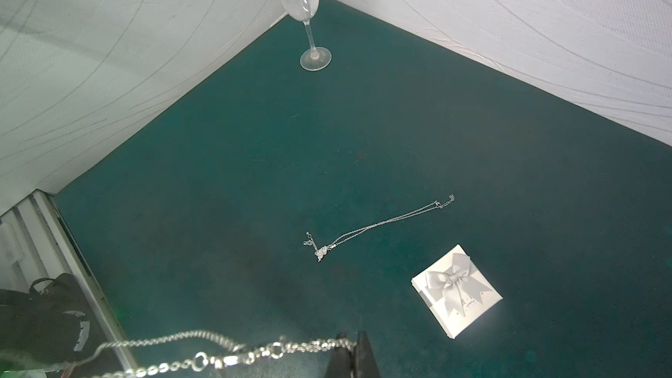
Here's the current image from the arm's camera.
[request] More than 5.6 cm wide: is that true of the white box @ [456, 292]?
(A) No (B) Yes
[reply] B
